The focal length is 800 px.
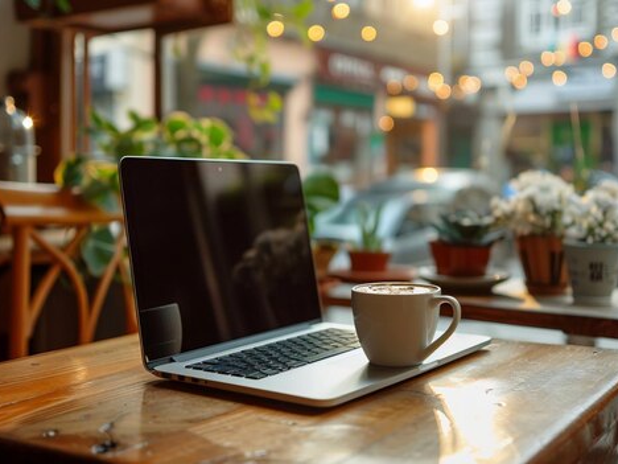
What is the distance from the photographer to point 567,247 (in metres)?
1.85

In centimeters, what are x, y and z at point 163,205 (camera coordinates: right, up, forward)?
(-20, 4, 112)

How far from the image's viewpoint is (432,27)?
15339mm

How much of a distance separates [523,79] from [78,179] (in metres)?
13.8

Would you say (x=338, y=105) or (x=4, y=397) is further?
(x=338, y=105)

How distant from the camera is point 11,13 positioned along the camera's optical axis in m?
3.13

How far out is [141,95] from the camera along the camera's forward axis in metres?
8.39

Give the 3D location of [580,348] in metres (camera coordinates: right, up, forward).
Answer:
(0.41, -0.18, 1.20)

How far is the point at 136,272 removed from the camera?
1.05m

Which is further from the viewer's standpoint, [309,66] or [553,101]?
[553,101]

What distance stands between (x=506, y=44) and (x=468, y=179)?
904 centimetres

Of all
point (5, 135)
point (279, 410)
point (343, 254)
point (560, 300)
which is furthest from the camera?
point (343, 254)

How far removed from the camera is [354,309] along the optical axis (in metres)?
1.06

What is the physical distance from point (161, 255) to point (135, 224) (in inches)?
2.3

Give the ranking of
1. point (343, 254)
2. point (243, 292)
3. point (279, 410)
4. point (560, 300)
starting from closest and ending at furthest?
1. point (279, 410)
2. point (243, 292)
3. point (560, 300)
4. point (343, 254)

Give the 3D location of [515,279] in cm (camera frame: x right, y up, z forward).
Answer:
(61, -14, 232)

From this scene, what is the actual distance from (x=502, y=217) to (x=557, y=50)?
1327cm

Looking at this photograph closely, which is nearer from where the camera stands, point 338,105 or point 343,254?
point 343,254

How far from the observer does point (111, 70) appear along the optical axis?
8.16 meters

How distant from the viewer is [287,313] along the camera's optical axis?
4.21 feet

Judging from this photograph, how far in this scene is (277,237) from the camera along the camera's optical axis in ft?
4.28

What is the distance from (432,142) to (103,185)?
559 inches

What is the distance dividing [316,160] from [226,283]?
36.1 feet
